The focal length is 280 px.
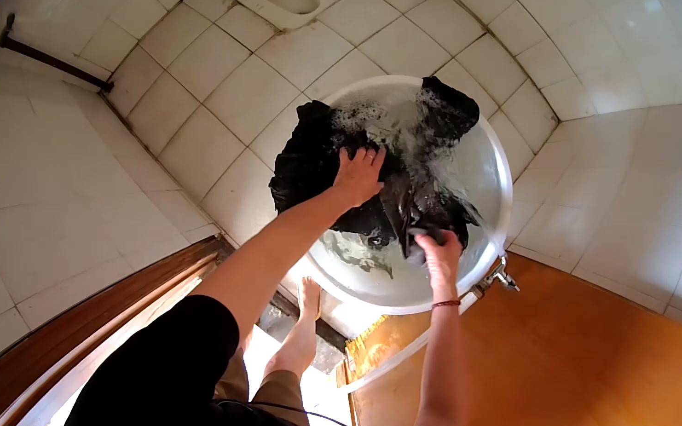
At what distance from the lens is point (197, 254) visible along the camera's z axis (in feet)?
2.45

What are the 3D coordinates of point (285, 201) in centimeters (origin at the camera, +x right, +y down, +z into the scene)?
(-10.5, -2.2, 53.0)

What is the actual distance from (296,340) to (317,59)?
1042 mm

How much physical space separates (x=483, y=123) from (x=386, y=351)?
0.69 m

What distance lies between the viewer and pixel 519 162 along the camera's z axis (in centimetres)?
109.2

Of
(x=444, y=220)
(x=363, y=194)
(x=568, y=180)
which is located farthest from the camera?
(x=568, y=180)

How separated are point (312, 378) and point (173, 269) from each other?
2.549 feet

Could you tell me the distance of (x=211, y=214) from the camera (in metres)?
1.06

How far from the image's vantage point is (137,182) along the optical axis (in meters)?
0.76

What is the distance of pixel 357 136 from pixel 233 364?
55.0cm

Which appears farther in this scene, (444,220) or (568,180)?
(568,180)

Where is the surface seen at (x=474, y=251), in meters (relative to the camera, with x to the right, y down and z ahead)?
(0.319, 0.086, 0.621)

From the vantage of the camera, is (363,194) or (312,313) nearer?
(363,194)

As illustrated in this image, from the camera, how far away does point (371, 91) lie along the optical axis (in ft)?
1.74

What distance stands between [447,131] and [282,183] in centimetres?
35.7

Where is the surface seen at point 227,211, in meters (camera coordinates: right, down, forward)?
(-0.446, -0.015, 1.052)

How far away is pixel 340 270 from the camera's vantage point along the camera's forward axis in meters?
0.59

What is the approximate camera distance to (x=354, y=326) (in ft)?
3.52

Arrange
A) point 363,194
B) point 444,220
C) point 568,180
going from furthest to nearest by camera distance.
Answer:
point 568,180, point 444,220, point 363,194

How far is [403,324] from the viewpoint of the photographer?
83.6 centimetres

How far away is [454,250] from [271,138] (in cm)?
83.0

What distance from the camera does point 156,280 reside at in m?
0.51
